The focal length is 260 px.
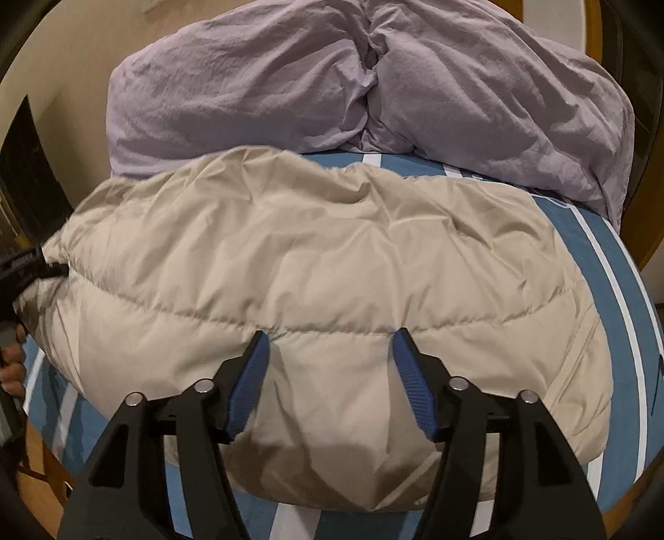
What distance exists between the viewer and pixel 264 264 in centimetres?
13.7

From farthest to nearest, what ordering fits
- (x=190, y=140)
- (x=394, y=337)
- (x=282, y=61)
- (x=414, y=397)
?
(x=190, y=140)
(x=282, y=61)
(x=394, y=337)
(x=414, y=397)

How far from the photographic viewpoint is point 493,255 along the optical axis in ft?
0.458

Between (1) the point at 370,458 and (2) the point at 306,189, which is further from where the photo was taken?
(2) the point at 306,189

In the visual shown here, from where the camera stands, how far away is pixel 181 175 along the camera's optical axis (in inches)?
7.39

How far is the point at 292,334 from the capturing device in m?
0.121

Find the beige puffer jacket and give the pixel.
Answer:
(332, 266)

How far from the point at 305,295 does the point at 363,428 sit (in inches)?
2.72

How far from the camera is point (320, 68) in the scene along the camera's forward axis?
310mm

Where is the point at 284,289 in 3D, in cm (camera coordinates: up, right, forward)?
(-1.0, -2.4, 12.9)

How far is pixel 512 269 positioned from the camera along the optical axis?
0.134 m

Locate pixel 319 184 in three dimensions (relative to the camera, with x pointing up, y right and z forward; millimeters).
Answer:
(62, -9, 178)

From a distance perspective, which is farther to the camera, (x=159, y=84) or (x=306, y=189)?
(x=159, y=84)

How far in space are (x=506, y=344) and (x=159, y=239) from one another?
0.215 metres

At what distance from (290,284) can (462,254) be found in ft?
0.335

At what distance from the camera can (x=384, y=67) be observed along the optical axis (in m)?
0.296

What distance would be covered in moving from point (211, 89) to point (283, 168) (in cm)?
30.7

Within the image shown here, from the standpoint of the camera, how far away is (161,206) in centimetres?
16.8
